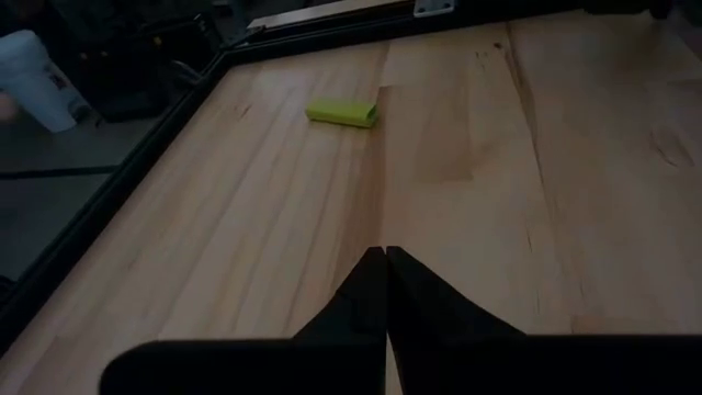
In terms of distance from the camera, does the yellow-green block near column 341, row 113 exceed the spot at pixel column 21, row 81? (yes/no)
No
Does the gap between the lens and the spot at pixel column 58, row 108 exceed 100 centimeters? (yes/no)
Yes
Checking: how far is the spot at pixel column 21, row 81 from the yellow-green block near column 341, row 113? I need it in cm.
~315.0 centimeters
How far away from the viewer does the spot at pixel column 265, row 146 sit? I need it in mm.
368 millimeters.
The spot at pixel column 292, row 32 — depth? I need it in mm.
Roughly 539 millimeters.
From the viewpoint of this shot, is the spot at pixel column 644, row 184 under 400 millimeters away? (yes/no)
Yes
